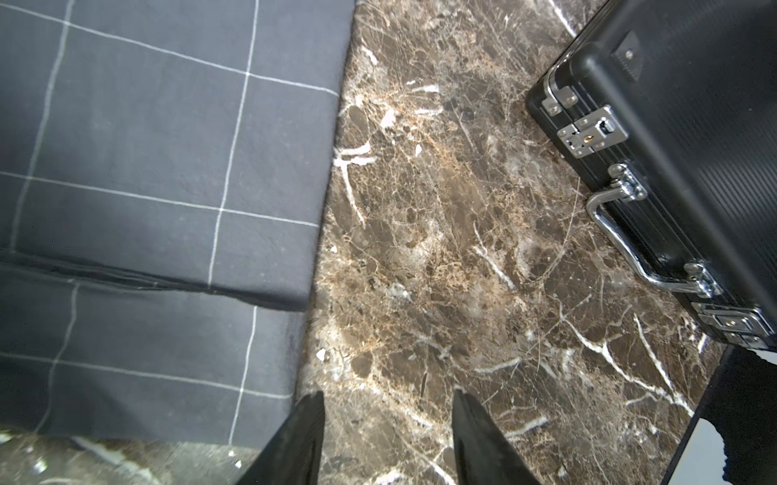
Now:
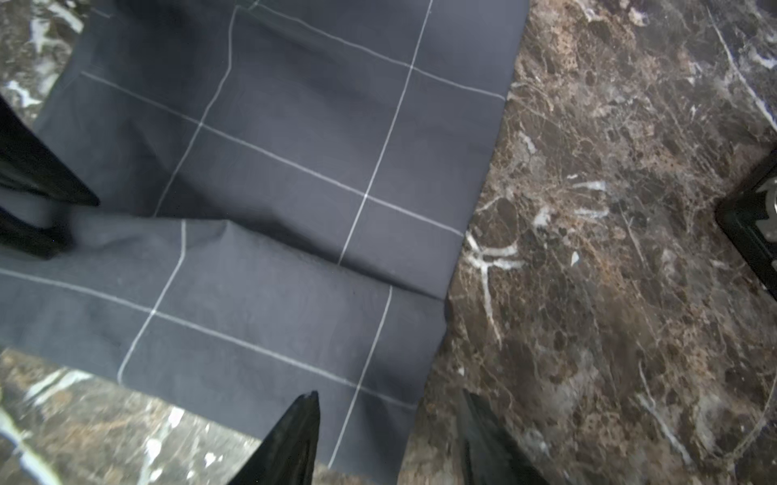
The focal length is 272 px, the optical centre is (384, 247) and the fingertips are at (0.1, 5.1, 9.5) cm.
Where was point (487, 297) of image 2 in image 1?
[349, 189]
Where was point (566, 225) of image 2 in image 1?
[409, 123]
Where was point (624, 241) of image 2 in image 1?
[457, 132]
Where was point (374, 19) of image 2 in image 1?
out of view
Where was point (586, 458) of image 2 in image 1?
[438, 297]
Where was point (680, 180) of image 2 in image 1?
[498, 79]
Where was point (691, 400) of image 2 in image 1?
[513, 245]
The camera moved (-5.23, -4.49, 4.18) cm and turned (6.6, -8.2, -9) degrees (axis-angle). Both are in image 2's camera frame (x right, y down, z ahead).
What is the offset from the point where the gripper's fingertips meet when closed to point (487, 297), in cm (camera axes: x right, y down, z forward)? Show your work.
Same point in image 1: (349, 189)
Lens distortion: small
Corrected for the turn = (349, 189) rotated by (-6.6, 8.2, 9) degrees = (395, 220)
Shift in x = 395 - 487 = -92 px
Pixels from centre = 395 - 384 = 11 px
Depth = (focal length * move right - pixels from centre * move ahead) / shift = (272 * (-5.23) - 11 * 4.18) / (-92) = (-1422.56 - 45.98) / (-92) = -1468.54 / (-92) = 16.0 cm
Right of the camera: about 6.1 cm
Down from the camera: about 2.7 cm
From the fingertips = (right, down, depth) - fingertips = (6.1, 2.7, 16.0) - (0.1, 5.1, 9.5) = (6.0, -2.4, 6.5) cm
Between the fingers? no
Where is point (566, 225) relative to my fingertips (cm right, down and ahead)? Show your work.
Same point in image 1: (409, 123)
Lens distortion: small
Corrected for the turn = (409, 123) rotated by (-6.6, 8.2, 9) degrees = (464, 164)
Shift in x = 464 - 566 = -102 px
Pixels from centre = 464 - 384 = 80 px
Depth = (focal length * move right - pixels from centre * move ahead) / shift = (272 * (-5.23) - 80 * 4.18) / (-102) = (-1422.56 - 334.4) / (-102) = -1756.96 / (-102) = 17.2 cm
Right of the camera = (x - centre x) * depth / focal length = (566 - 384) * 17.2 / 272 = 11.5 cm
Down from the camera = (y - centre y) * depth / focal length = (225 - 247) * 17.2 / 272 = -1.4 cm
From the fingertips = (right, down, depth) - fingertips = (11.5, -1.4, 17.2) - (0.1, 5.1, 9.5) = (11.4, -6.5, 7.7) cm
Between the fingers? no
